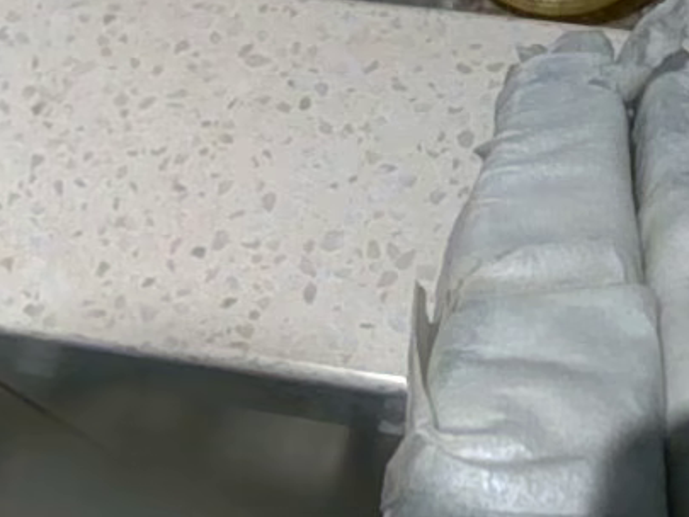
What's the range from the camera to the point at column 65, row 87 (m)? Round it. Reply in plain English.
0.29 meters.
Roughly how far is the point at column 65, row 87 from the point at column 303, row 4 in the actual scene (m)? Round it. Reply in plain English.
Close to 0.06 meters.
What's the distance to the point at column 378, row 369 from the camera position (m)? Round it. Reply in plain English.
Close to 0.25 meters.
The point at column 48, row 252 is less than 0.36 meters from camera, true? Answer yes or no.
yes
